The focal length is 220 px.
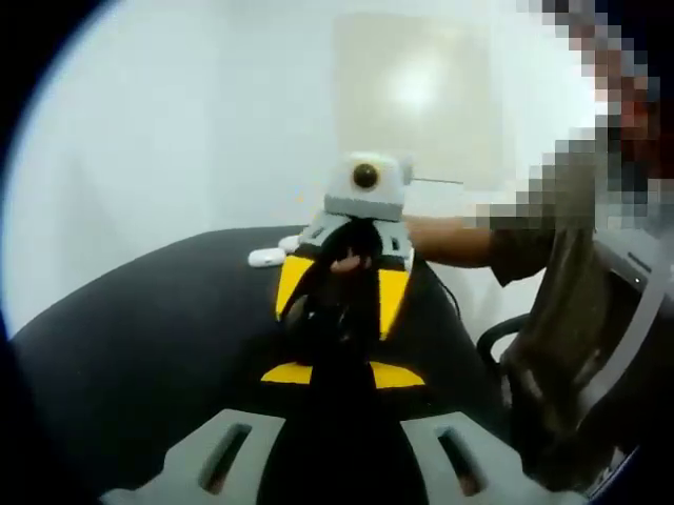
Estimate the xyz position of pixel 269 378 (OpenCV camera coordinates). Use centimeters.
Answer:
(-3.4, 5.4, 8.7)

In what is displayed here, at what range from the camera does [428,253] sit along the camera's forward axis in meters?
0.335

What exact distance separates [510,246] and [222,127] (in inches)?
37.06

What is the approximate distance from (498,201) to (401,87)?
1.679 feet

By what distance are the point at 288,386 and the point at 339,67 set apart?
0.847 metres

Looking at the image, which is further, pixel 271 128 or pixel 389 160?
pixel 271 128

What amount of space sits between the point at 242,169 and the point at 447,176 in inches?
27.71

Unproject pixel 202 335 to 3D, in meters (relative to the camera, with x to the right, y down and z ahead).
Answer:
(-0.124, 0.067, 0.158)

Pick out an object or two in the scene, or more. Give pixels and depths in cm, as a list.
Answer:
- white charging case (266, 256): 32.4 cm

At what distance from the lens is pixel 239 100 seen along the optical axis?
61.0 cm

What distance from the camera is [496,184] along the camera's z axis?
0.616 meters

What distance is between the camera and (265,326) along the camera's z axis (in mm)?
178

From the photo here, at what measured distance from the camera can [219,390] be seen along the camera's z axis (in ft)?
0.344

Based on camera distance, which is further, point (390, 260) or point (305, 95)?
point (305, 95)

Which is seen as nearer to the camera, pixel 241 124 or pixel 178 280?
pixel 178 280

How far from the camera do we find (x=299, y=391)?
7.7cm

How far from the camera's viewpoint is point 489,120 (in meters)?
0.540

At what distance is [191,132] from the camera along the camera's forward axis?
0.566 m
